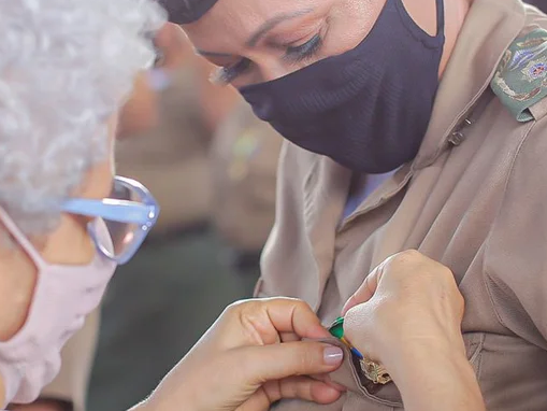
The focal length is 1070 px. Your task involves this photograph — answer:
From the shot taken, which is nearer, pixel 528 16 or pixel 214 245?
pixel 528 16

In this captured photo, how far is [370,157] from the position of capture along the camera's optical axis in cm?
173

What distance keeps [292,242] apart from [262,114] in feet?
1.03

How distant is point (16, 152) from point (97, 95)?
4.9 inches

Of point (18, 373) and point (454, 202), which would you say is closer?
point (18, 373)

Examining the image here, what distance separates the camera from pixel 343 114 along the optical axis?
1.67 meters

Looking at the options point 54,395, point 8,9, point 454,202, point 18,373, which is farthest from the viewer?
point 54,395

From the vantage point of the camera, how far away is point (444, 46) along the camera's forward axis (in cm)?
167

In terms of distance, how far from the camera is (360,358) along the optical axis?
1.59 m

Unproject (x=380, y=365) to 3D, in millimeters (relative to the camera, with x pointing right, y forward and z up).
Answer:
(149, 1512, -223)

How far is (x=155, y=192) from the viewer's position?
214 inches

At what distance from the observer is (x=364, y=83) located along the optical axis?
1626 mm

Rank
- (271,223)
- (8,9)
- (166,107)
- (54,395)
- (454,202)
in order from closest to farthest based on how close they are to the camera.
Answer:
1. (8,9)
2. (454,202)
3. (54,395)
4. (271,223)
5. (166,107)

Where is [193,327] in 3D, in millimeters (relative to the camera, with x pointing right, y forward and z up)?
(-386, 5175, -591)

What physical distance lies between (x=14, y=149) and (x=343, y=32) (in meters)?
0.64

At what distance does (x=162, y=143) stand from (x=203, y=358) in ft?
13.6

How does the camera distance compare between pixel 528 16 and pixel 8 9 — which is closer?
pixel 8 9

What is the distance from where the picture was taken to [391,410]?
1536 mm

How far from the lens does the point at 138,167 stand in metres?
5.52

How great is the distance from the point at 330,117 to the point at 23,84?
675mm

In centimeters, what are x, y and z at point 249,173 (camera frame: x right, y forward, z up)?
(-11, 474, 14)

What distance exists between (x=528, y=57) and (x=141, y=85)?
2.13 metres

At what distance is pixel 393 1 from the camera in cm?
161
